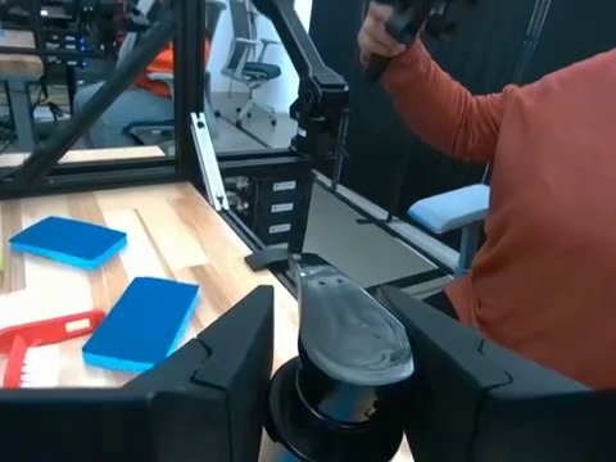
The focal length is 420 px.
- Estimate the camera's range to the spot at pixel 481,55. (Unit: metres)
- 1.85m
- How far is the spot at pixel 155,254 located from the orange sleeve near 442,105, in metres?
- 0.47m
- The orange sleeve near 442,105 is how far from the camera, in metres?
- 0.65m
